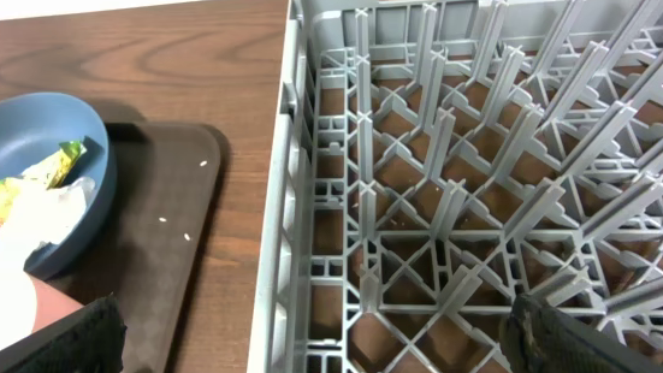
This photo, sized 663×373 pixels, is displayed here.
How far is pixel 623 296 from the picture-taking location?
0.25 meters

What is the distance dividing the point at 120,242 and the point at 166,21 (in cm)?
29.4

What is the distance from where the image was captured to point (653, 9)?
33.4cm

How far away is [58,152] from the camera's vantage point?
1.125 feet

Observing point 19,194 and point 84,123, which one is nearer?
point 19,194

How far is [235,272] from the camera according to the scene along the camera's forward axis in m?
0.31

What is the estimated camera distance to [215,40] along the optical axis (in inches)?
17.65

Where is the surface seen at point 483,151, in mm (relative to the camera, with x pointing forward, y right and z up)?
(337, 127, 30)

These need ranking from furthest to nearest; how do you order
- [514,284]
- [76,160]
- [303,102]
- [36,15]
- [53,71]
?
1. [36,15]
2. [53,71]
3. [76,160]
4. [303,102]
5. [514,284]

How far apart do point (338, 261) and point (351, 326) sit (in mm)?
47

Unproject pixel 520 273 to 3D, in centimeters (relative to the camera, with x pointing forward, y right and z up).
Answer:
(27.8, 13.0, -6.0)

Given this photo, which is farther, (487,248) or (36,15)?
(36,15)

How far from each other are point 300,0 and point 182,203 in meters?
0.20

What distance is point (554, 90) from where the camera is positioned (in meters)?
0.36

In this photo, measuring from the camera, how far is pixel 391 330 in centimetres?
26.4

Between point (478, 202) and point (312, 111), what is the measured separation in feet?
0.52

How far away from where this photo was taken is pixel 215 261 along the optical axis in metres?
0.32

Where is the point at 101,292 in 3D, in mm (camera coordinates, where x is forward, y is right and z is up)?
(309, -190, -88)

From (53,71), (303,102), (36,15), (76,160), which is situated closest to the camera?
(303,102)

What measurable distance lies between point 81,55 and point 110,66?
0.169 ft

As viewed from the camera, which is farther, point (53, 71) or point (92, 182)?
point (53, 71)

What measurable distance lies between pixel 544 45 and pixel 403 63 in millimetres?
123

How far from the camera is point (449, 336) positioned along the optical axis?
0.28 metres
